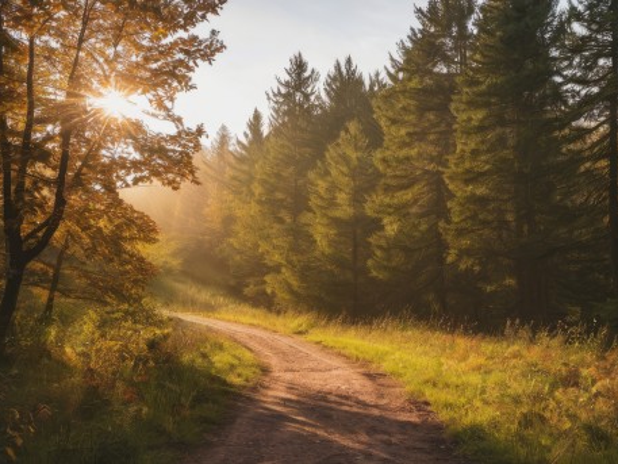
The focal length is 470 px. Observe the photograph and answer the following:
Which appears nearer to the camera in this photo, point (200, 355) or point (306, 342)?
point (200, 355)

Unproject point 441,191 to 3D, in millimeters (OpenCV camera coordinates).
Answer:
(6470, -1976, 22510)

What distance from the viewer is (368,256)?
86.2 ft

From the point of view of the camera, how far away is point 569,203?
65.9 feet

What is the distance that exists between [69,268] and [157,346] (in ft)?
8.54

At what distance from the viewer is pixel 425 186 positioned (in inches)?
890

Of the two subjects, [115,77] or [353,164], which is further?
[353,164]

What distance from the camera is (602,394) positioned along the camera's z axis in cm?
770

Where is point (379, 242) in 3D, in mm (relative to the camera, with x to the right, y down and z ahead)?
(3581, 548, 23584)

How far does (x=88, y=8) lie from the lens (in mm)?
8095

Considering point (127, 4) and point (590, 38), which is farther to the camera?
point (590, 38)

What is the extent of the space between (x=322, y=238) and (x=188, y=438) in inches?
754

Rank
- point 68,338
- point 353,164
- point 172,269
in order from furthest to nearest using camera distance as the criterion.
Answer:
point 172,269, point 353,164, point 68,338

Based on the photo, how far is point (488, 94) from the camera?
18950mm

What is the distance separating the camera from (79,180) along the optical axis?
820 centimetres

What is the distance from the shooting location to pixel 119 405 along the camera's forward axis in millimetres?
7217

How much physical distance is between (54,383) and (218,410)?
2.79 m

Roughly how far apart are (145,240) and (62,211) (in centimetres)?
153

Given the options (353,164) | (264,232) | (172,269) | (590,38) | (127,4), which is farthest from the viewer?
(172,269)

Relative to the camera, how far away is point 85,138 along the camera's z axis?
8415mm

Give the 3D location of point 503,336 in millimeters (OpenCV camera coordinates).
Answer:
(6845, 3657, 16103)

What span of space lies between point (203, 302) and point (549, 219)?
23484 mm

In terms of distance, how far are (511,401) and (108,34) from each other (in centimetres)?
951
